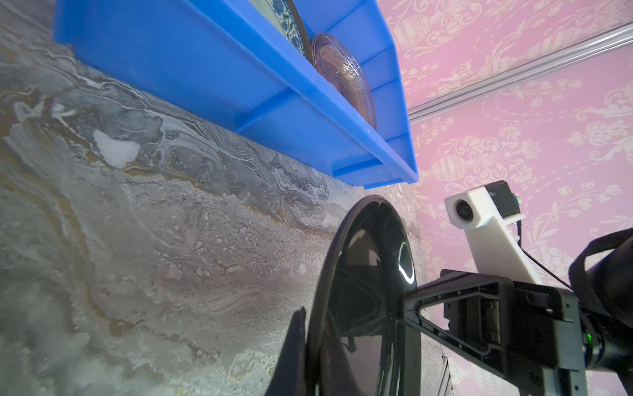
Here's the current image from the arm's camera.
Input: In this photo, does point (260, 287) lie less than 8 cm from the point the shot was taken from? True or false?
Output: False.
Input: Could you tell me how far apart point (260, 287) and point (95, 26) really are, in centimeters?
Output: 18 cm.
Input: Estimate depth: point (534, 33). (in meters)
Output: 0.52 m.
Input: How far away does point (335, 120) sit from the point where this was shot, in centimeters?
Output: 16 cm.
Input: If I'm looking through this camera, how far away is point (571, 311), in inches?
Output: 6 in.
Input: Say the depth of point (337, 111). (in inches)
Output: 6 in.
